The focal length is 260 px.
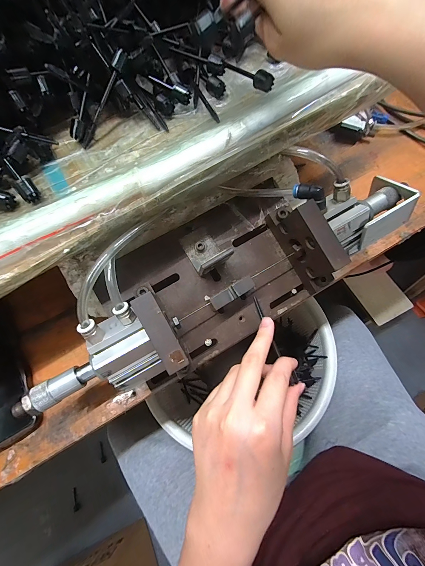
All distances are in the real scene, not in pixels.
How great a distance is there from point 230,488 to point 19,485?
3.567 feet

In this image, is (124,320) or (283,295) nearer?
(124,320)

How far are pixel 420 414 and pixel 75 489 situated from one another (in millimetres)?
1017

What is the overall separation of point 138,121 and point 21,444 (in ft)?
1.194

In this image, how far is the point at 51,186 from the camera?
0.775 feet

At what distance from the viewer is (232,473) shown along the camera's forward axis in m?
0.167

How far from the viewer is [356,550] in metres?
0.219

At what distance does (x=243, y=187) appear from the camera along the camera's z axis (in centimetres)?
33.5

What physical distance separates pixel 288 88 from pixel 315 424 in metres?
0.470

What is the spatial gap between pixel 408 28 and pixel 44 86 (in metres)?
0.277

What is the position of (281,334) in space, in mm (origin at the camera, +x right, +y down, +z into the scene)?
(155, 115, 583)

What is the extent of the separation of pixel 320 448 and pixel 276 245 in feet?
1.080

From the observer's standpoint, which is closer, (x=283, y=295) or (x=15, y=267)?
(x=15, y=267)

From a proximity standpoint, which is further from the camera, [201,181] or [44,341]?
[44,341]

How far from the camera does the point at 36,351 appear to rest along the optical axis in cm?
31.6

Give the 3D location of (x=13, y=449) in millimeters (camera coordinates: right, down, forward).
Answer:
(-213, 179, 278)

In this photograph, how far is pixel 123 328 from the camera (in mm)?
230

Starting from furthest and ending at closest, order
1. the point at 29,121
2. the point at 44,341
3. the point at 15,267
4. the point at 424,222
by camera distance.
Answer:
1. the point at 424,222
2. the point at 44,341
3. the point at 29,121
4. the point at 15,267

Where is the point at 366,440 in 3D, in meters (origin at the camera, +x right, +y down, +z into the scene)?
(0.215, 0.222, 0.365)

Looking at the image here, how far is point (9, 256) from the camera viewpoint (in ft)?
0.662

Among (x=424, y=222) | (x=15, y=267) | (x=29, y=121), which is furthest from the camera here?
(x=424, y=222)

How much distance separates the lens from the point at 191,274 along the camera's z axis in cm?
29.8

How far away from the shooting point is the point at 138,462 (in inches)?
16.61
